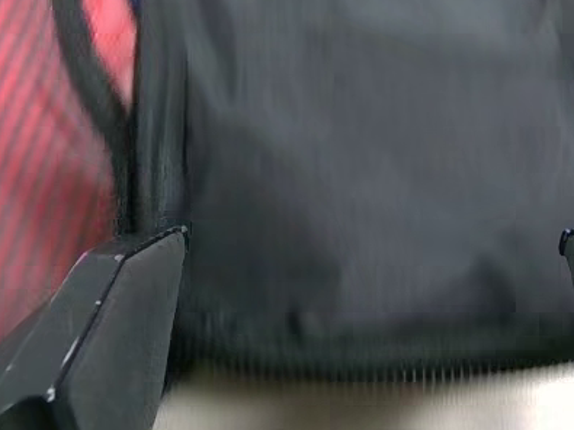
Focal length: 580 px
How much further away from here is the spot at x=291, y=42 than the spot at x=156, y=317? 6.0 centimetres
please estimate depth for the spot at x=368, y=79 14.5 centimetres
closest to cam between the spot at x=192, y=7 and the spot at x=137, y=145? the spot at x=137, y=145
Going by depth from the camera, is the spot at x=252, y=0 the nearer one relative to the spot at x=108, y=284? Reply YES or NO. NO
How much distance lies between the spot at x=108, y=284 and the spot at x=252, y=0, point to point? 10.4 centimetres
